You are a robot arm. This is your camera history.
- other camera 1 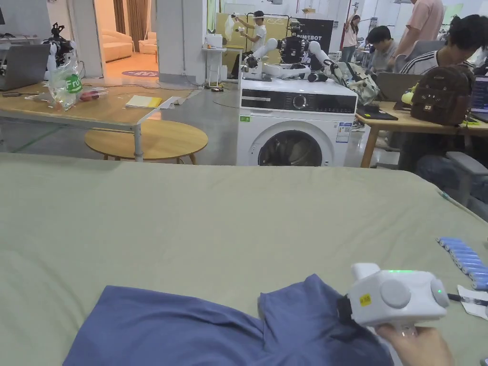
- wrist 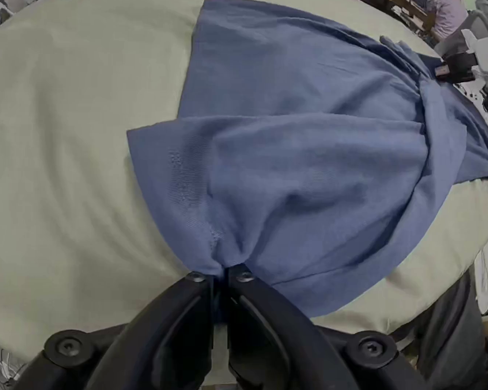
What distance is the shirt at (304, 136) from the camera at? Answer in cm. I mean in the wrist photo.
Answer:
13.5 cm
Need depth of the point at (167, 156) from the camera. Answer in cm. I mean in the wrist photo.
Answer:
11.7 cm
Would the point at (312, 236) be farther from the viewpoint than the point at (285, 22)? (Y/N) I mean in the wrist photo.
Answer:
N
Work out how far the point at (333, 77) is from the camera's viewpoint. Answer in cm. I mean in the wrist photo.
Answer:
18.0 cm
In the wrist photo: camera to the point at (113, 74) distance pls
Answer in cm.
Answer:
13.7 cm
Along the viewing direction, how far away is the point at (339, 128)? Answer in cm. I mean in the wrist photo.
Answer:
14.2 cm
